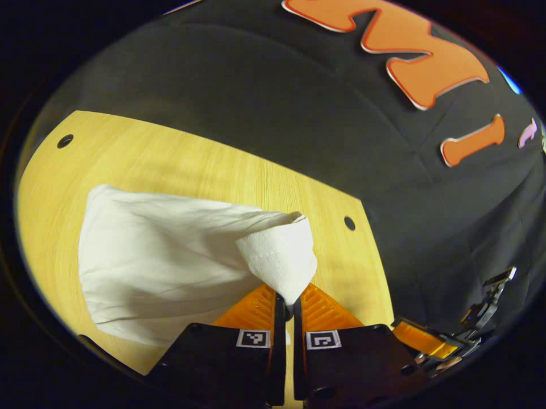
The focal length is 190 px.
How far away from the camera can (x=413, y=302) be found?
628mm

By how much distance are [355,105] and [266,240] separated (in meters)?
0.336

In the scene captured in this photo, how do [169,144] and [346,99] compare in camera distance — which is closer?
[346,99]

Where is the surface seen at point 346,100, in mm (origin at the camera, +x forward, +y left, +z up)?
(275, -134, 228)

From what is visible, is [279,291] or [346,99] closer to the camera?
[279,291]

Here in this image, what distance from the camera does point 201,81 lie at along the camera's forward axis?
247 mm

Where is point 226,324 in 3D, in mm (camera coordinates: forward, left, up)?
(76, 27, -73)

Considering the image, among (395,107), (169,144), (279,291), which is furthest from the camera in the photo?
(169,144)

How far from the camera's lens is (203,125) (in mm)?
359

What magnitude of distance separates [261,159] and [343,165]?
22.0 cm

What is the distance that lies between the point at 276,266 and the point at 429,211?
1.988 ft

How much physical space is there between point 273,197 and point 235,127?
0.665 feet

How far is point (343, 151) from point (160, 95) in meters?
0.455

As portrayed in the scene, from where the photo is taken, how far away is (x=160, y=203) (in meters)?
0.225

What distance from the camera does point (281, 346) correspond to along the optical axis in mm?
59

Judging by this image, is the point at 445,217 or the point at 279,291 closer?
the point at 279,291

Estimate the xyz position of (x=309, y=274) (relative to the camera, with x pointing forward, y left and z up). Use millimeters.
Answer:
(120, -25, -57)

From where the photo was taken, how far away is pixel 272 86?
0.866ft

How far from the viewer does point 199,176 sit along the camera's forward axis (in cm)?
34.5

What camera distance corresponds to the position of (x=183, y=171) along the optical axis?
329 millimetres

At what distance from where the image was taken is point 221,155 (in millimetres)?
402

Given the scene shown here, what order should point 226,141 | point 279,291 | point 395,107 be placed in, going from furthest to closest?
point 226,141 > point 395,107 > point 279,291

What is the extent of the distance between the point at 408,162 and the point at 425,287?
788mm
